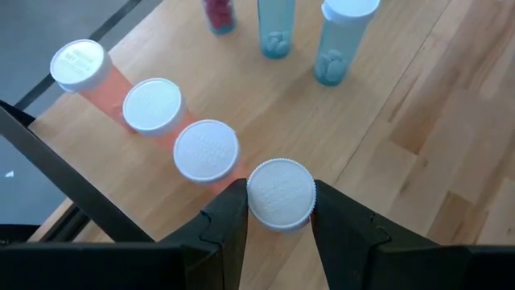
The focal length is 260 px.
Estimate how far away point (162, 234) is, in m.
0.152
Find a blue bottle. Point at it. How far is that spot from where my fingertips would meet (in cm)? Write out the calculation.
Where the fingertips would meet: pixel (283, 192), depth ~ 11.0 cm
Blue bottle: pixel (272, 40), depth ~ 17.4 cm
Forward = object depth - fingertip depth = 17.4 - 11.0 = 6.4 cm
Right of the fingertips ~ -0.1 cm
Down from the fingertips ~ -9.0 cm
Straight-line distance = sqrt(forward**2 + right**2 + down**2) = sqrt(6.4**2 + (-0.1)**2 + (-9.0)**2) = 11.0 cm
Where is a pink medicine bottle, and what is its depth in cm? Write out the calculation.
Position in the image: (158, 116)
Edge pixels: (140, 133), (178, 86)
Size in pixels = sqrt((178 - 140)**2 + (133 - 86)**2) = 60 px
Physical size ~ 2.6 cm
Distance = focal length * physical size / size in pixels = 260 * 2.6 / 60 = 11.3 cm
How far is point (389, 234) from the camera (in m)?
0.064
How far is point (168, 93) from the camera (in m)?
0.113
